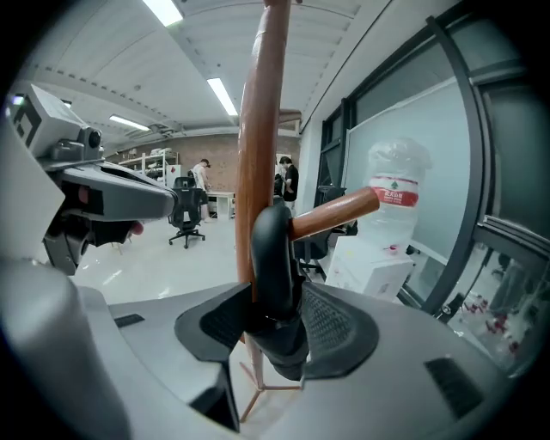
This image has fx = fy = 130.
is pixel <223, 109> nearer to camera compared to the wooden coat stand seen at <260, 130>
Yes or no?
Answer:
no
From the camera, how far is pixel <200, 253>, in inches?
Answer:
About 77.2 inches from the camera.
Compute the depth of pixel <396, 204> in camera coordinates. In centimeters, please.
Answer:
It's roughly 38.3 centimeters from the lens.
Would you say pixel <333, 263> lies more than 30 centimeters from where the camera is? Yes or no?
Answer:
yes
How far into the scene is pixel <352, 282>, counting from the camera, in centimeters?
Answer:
Close to 49.2 centimeters.
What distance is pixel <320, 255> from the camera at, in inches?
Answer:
The depth is 52.0 inches.
